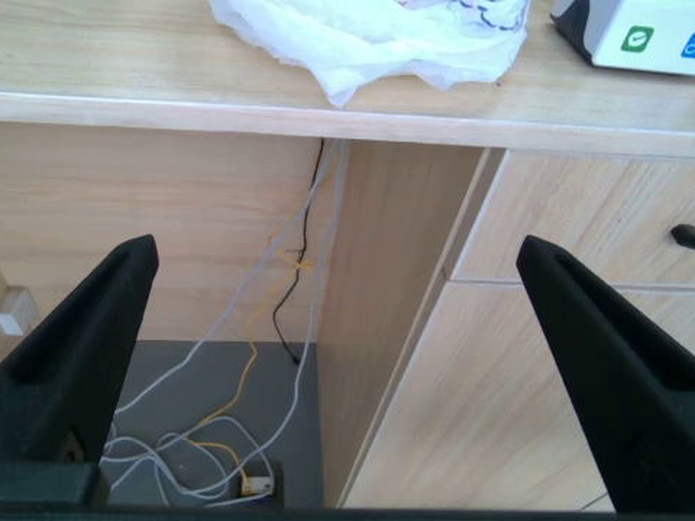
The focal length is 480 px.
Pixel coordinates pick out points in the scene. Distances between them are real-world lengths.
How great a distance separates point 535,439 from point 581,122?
49.6cm

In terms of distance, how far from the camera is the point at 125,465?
3.274ft

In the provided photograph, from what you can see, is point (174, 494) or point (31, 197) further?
point (174, 494)

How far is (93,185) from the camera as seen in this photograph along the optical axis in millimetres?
865

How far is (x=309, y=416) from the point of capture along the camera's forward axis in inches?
44.48

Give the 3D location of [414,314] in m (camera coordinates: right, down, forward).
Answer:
(0.067, 0.056, 0.482)

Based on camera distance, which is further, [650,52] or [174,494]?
[174,494]

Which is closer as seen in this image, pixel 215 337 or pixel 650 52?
pixel 650 52

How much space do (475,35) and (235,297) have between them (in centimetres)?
88.7

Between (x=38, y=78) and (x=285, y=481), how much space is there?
0.971 meters

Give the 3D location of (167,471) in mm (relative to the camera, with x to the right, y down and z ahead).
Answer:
(-398, 467, 1004)

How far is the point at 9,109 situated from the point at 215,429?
37.56 inches

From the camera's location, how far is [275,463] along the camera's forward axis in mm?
1048

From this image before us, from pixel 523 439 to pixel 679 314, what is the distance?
269 mm

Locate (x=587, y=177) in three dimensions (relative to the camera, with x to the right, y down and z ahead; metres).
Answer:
(0.169, -0.058, 0.353)

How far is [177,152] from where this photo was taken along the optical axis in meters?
0.831

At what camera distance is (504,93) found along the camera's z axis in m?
0.340

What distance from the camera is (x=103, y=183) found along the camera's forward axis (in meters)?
0.861

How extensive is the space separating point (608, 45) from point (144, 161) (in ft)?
2.388

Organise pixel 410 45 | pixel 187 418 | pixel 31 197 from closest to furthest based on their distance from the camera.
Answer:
pixel 410 45 → pixel 31 197 → pixel 187 418

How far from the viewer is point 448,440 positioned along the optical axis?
65.3 centimetres

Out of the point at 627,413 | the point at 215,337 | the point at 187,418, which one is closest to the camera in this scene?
the point at 627,413

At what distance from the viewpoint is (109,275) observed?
105 mm
